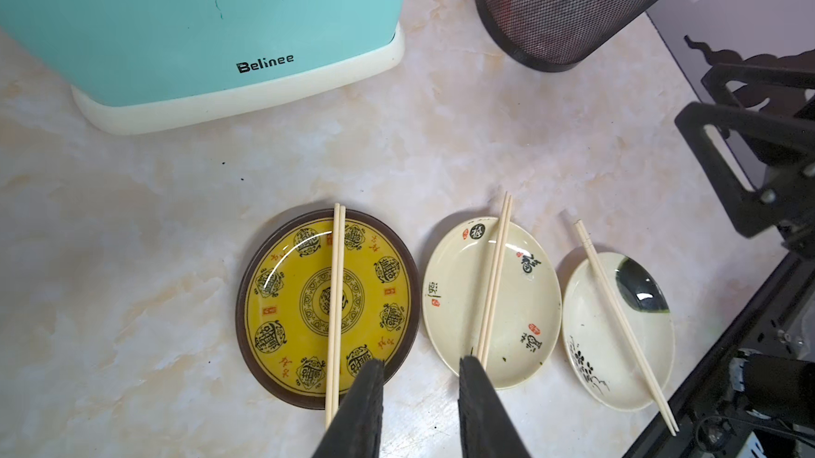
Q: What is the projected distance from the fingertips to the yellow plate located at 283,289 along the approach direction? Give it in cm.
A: 14.2 cm.
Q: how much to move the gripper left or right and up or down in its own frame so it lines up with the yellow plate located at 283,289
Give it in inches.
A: 4.5 in to the left / 3.7 in down.
